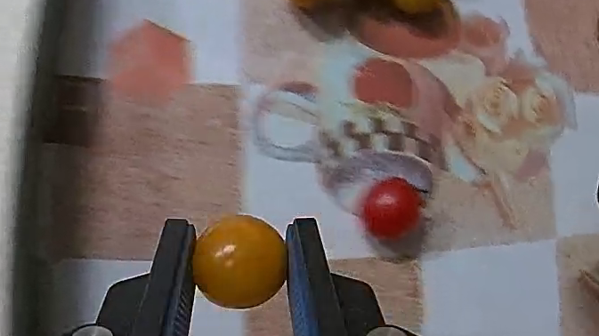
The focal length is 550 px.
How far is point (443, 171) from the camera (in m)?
0.200
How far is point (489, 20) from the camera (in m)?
0.224
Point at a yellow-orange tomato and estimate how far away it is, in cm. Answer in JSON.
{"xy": [238, 259], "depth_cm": 11.2}
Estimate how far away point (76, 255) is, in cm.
17.6
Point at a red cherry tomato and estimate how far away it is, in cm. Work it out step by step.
Pixel: (392, 207)
Edge pixels: (363, 222), (420, 194)
Apparent span = √((420 - 363)² + (222 - 194)²) = 64 px
True span ≈ 2.2 cm
Depth = focal length · true span / apparent span = 550 · 2.2 / 64 = 18.9 cm
